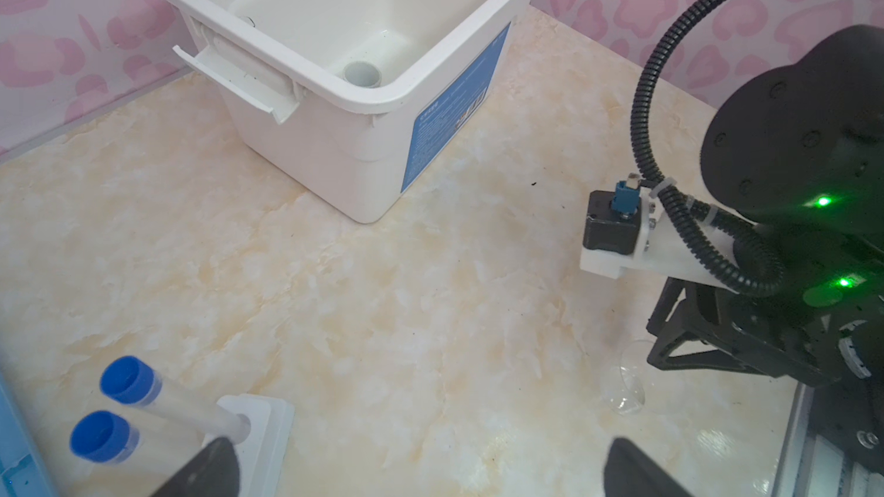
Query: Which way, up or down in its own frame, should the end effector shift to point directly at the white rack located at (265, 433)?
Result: Down.
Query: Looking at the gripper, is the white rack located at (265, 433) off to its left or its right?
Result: Left.
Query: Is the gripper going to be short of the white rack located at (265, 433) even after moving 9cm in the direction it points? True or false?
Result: True.
